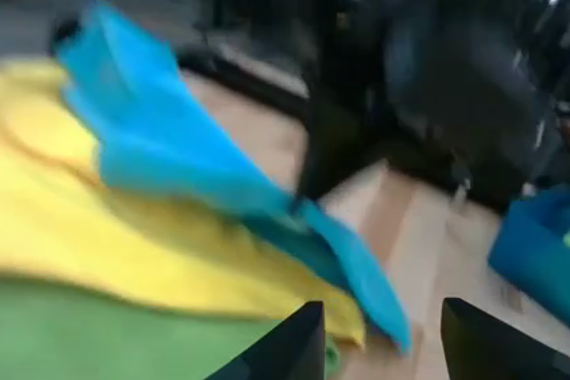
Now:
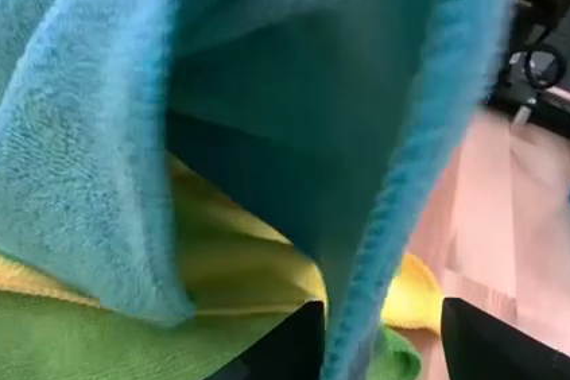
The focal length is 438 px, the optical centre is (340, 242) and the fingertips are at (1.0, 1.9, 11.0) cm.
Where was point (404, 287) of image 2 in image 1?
[337, 309]
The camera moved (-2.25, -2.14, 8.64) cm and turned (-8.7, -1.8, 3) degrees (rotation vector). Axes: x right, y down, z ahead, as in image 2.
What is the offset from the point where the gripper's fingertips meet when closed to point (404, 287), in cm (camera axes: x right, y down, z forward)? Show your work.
Match in image 1: (337, 309)
Lens distortion: small
Corrected for the turn = (337, 309) rotated by (8.7, 1.8, -3) degrees = (352, 242)
Disparity in x = 352 - 404 = -52 px
Pixels from centre = 352 - 340 = 12 px
Depth = (focal length × move right - pixels from centre × move ahead) / disparity = (438 × (-2.25) - 12 × 8.64) / (-52) = (-985.5 - 103.68) / (-52) = -1089.18 / (-52) = 20.9 cm
Right of the camera = (x - centre x) × depth / focal length = (404 - 340) × 20.9 / 438 = 3.1 cm
Down from the camera = (y - centre y) × depth / focal length = (287 - 242) × 20.9 / 438 = 2.1 cm
Offset = (right, down, depth) - fingertips = (3.1, 2.1, 20.9) - (1.0, 1.9, 11.0) = (2.1, 0.2, 9.9) cm
Between the fingers? no
